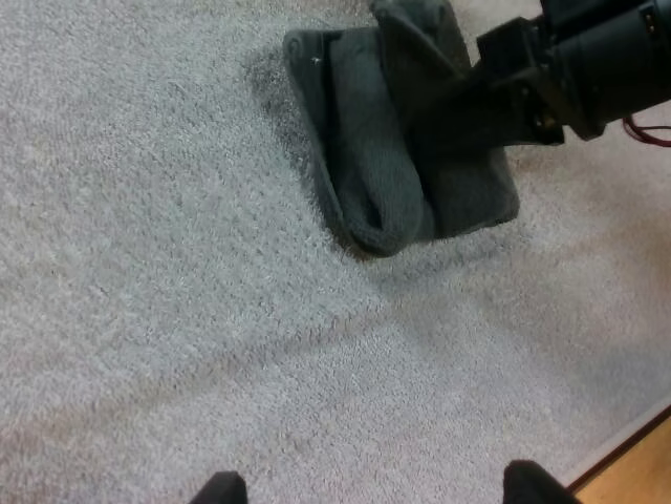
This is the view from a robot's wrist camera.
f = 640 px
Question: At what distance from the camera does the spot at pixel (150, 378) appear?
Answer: It's roughly 290 mm from the lens.

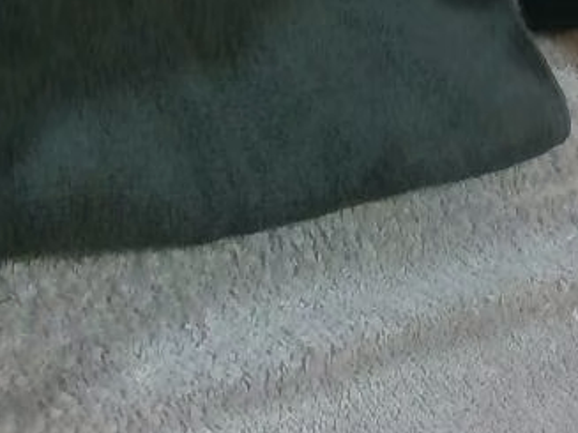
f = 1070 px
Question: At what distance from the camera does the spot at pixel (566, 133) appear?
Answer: It's roughly 433 mm from the lens.

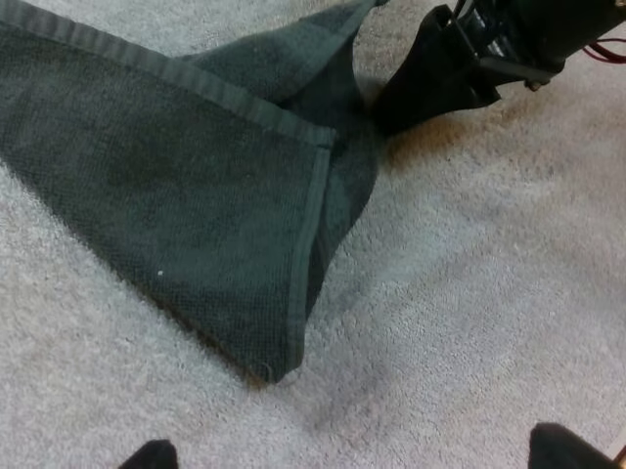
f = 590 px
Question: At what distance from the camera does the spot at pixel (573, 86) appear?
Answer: It's roughly 467 mm from the lens.

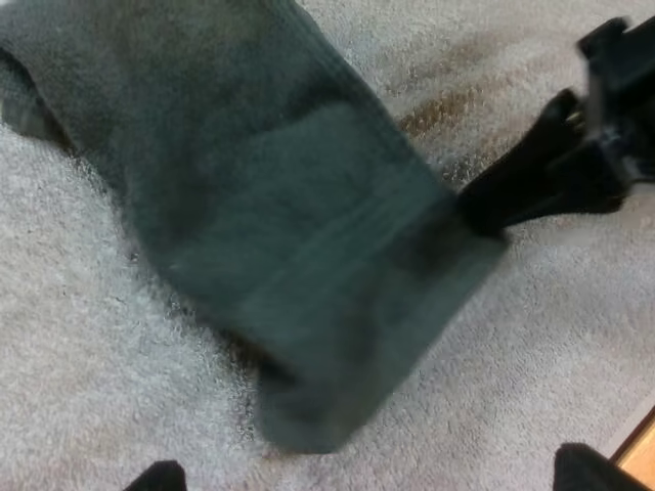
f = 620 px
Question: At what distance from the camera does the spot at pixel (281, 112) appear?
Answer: It's roughly 293 mm from the lens.

